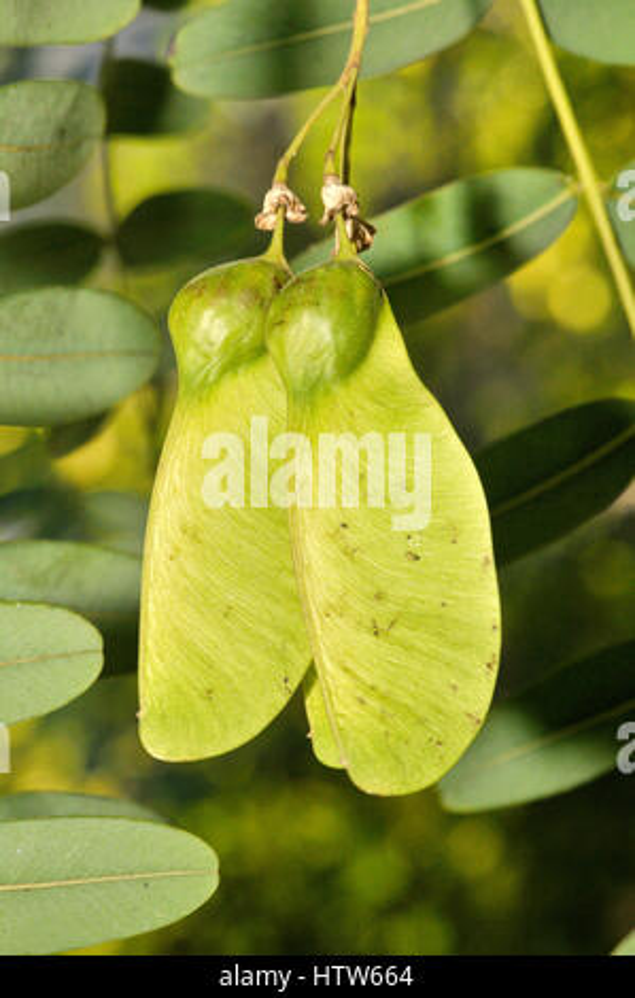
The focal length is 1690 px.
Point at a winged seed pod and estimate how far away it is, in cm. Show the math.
Pixel: (383, 570)
Endpoints: (340, 260), (421, 786)
Size in the image = √((421 - 340)² + (786 - 260)²) = 532 px
Physical size ≈ 6.3 cm
Distance = focal length × physical size / size in the image = 1690 × 6.3 / 532 = 20.0 cm
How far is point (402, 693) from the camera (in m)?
0.20
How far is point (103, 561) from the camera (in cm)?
26.2
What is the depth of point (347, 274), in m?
0.21
